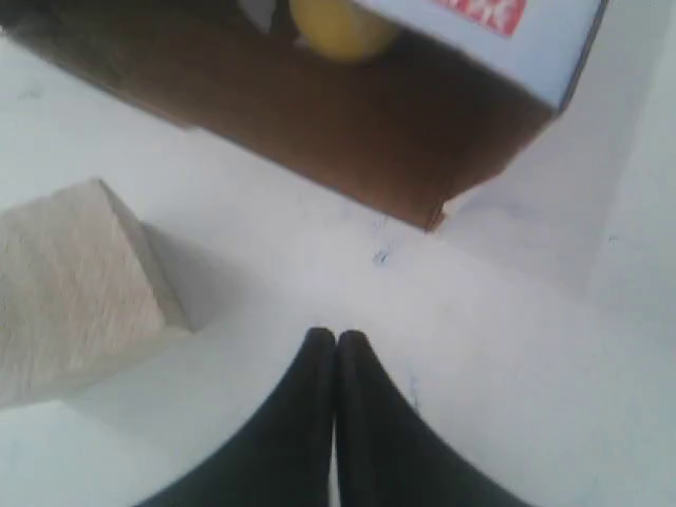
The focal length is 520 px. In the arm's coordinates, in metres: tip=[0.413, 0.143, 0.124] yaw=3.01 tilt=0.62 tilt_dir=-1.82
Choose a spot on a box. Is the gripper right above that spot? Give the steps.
Box: at (399, 131)
Spot straight below the gripper: (307, 370)
Gap right in the picture ≈ 0.043 m
Gap up in the picture ≈ 0.117 m
Picture right, in the arm's axes = (cos(yaw), sin(yaw)) = (cos(3.01), sin(3.01)) = (-0.991, 0.131)
Picture up, in the arm's axes = (-sin(yaw), cos(yaw)) = (-0.131, -0.991)
Move = gap right × picture right + gap up × picture up = 0.043 × (-0.991, 0.131) + 0.117 × (-0.131, -0.991) = (-0.058, -0.110) m
Target = tip + move = (0.413, 0.143) + (-0.058, -0.110) = (0.355, 0.033) m
Length of the move = √((-0.058)² + (-0.110)²) = 0.124 m
Lined up (within 0.02 m)? 0.124 ≥ 0.02, so no
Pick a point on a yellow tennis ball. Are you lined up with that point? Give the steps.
Yellow tennis ball: at (341, 31)
Spot straight below the gripper: (307, 370)
Gap right in the picture ≈ 0.009 m
Gap up in the picture ≈ 0.150 m
Picture right, in the arm's axes = (cos(yaw), sin(yaw)) = (cos(3.01), sin(3.01)) = (-0.991, 0.131)
Picture up, in the arm's axes = (-sin(yaw), cos(yaw)) = (-0.131, -0.991)
Move = gap right × picture right + gap up × picture up = 0.009 × (-0.991, 0.131) + 0.150 × (-0.131, -0.991) = (-0.029, -0.147) m
Target = tip + move = (0.413, 0.143) + (-0.029, -0.147) = (0.384, -0.004) m
Length of the move = √((-0.029)² + (-0.147)²) = 0.150 m
Lined up (within 0.02 m)? 0.150 ≥ 0.02, so no
